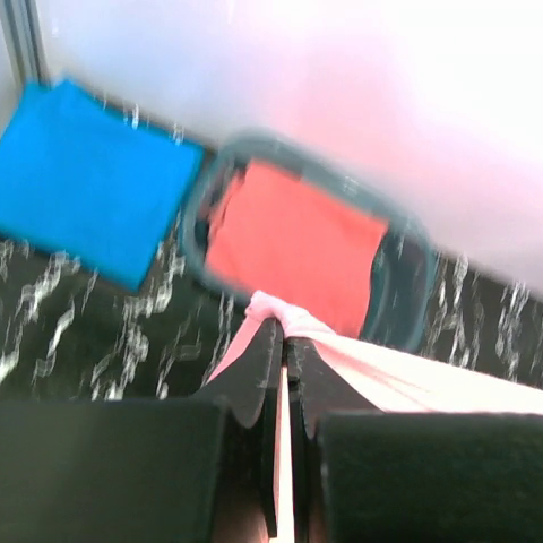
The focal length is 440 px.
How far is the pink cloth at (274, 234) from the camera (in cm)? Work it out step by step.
Real size ≈ 25.8 cm
Opposite edges: (216, 207), (370, 279)
Apparent size = √((370 − 216)² + (279 − 207)²) = 170 px
Depth = focal length × real size / apparent size = 440 × 25.8 / 170 = 66.8 cm
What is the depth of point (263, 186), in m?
0.651
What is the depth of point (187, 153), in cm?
62.5
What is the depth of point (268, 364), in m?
0.103
